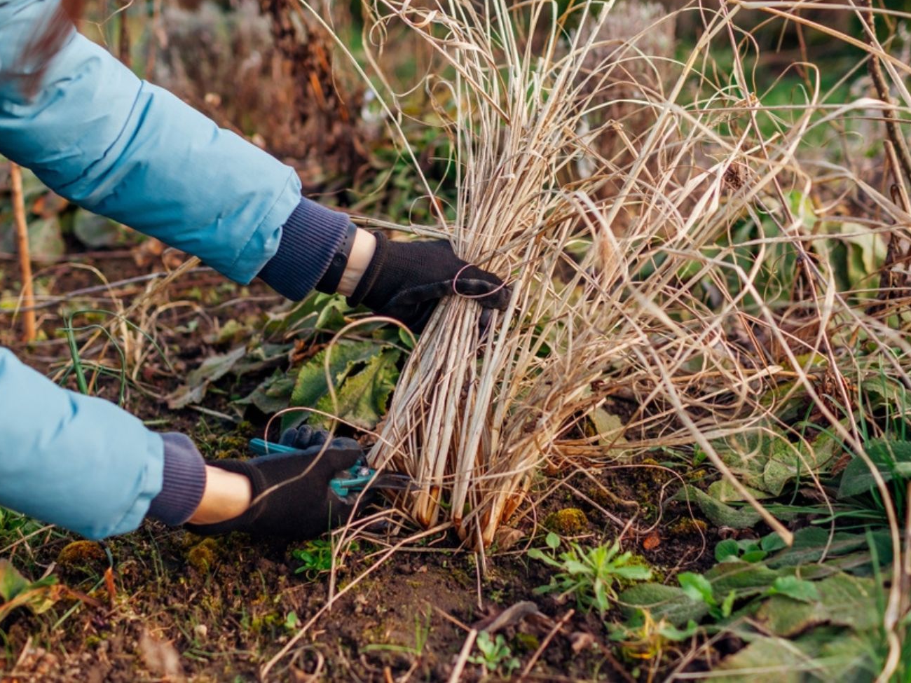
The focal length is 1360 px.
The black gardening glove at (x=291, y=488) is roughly 0.09m across.
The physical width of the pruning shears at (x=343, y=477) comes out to 0.05m.
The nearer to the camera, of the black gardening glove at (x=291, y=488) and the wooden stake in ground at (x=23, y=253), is the black gardening glove.
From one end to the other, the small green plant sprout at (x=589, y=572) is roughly 0.12m.
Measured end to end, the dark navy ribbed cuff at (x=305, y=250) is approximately 0.10m.
